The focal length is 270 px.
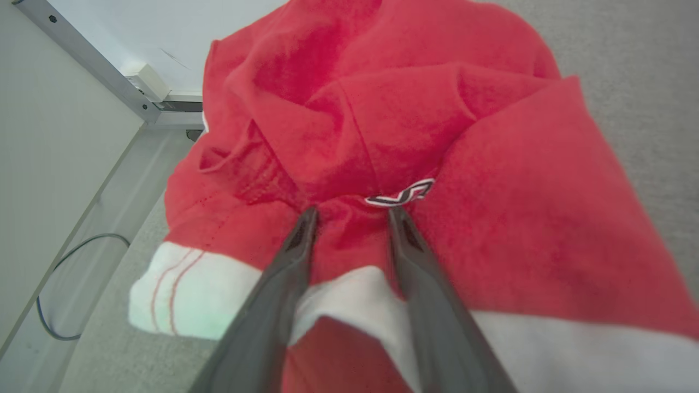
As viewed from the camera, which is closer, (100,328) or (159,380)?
(159,380)

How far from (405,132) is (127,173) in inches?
31.06

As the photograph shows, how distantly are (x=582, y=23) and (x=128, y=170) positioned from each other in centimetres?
85.3

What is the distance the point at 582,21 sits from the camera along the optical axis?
162 mm

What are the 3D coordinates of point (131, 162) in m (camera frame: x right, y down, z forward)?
(-0.547, -0.115, 0.645)

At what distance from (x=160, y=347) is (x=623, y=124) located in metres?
0.237

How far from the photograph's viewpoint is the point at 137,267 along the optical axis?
5.73 inches

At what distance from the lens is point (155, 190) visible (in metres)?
0.632

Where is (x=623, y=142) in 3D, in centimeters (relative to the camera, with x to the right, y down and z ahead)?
(12.2, -2.9, 11.1)

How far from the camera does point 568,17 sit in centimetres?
16.7

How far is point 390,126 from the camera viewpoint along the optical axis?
0.103 m

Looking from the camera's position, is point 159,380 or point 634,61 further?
point 634,61

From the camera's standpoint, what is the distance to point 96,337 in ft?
0.430

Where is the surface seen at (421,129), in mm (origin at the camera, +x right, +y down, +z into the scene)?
(28, -31, 104)

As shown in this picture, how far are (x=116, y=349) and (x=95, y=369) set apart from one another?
0.015 m

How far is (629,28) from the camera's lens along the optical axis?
0.151 m

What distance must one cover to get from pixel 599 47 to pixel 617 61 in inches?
0.62

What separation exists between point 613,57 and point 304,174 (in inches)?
7.22

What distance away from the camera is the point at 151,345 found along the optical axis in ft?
0.386

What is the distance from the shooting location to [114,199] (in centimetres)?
61.9
